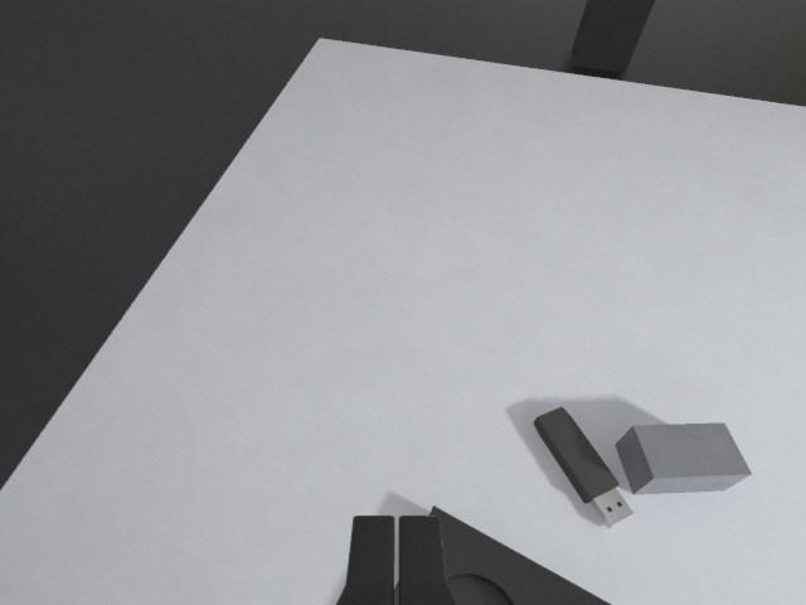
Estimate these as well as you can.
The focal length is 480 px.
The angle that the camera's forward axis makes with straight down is 40 deg.
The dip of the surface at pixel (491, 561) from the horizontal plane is 0 deg.
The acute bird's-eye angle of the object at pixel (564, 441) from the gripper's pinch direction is 66 deg.
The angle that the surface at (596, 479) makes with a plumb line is 90 deg.
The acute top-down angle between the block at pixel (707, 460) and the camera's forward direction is 82 deg.
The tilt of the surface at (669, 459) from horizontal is 0 deg.
